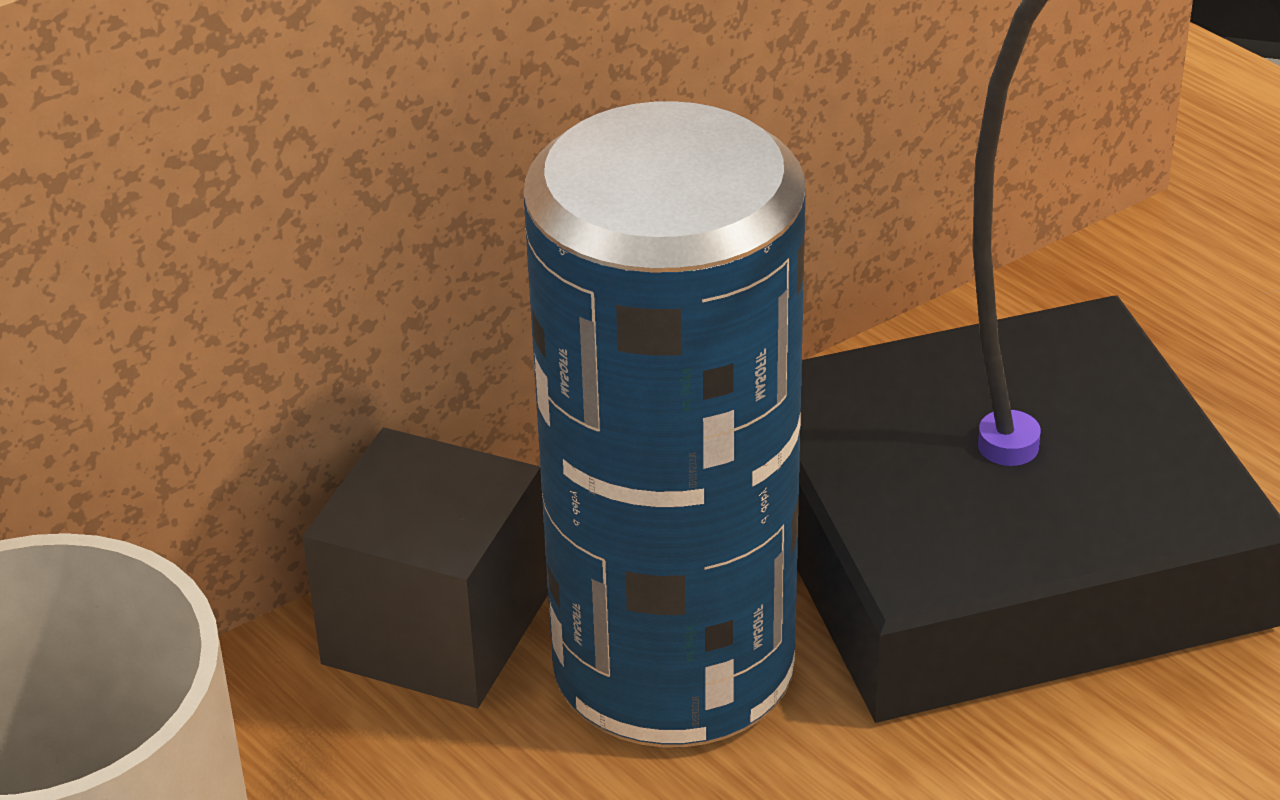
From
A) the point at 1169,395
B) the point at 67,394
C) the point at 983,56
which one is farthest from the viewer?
the point at 983,56

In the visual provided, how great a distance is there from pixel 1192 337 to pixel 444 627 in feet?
0.73

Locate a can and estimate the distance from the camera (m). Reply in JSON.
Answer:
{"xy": [668, 415], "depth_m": 0.485}

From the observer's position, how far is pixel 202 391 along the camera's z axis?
1.763 feet

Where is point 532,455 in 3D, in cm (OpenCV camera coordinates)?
(-2.5, 1.3, 60.9)

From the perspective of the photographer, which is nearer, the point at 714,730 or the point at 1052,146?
the point at 714,730

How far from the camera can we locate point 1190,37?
0.77 meters

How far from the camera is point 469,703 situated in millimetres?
559

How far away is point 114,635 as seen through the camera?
489 mm

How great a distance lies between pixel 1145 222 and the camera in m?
0.69

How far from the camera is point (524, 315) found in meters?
0.58

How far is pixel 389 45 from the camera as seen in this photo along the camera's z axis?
51.9 cm

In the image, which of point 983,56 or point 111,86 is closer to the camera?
point 111,86

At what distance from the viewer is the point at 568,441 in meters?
0.50

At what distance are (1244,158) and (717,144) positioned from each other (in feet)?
0.91

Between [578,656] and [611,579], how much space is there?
0.03m

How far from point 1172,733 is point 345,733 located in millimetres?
177

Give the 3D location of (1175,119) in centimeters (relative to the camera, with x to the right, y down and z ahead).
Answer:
(14.4, -7.5, 69.0)
